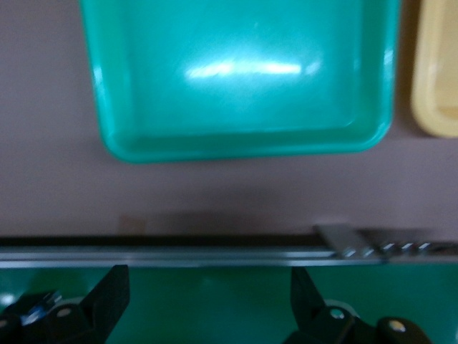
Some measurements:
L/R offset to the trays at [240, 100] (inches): right 0.8
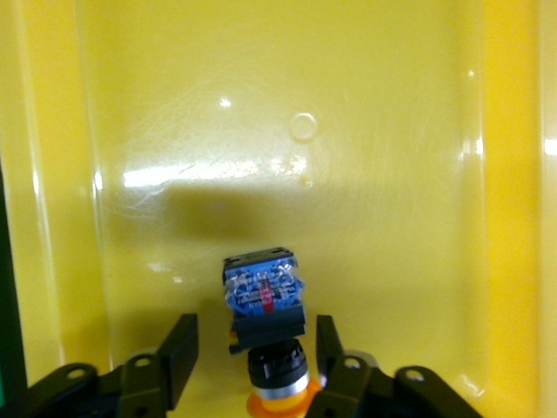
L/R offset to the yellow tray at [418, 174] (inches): right 3.6
